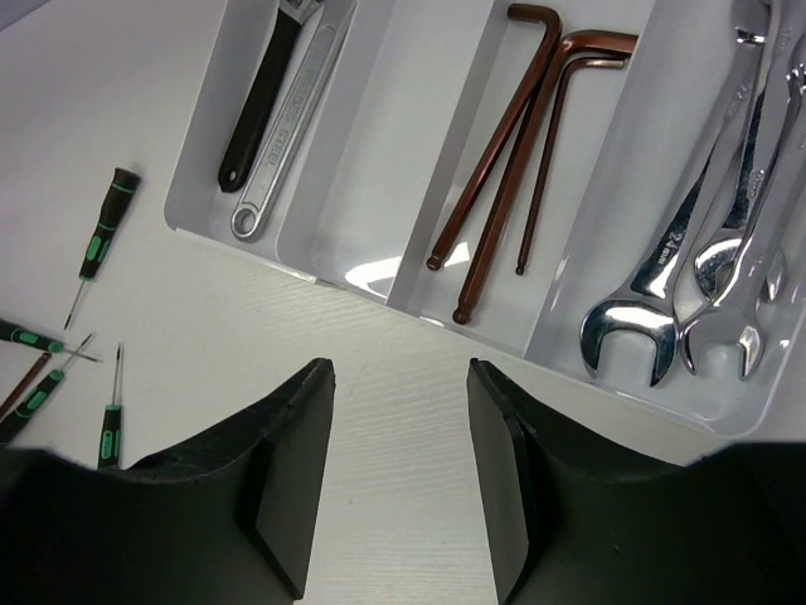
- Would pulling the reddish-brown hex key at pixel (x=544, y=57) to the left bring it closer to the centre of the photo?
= yes
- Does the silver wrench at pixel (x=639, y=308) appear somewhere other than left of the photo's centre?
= yes
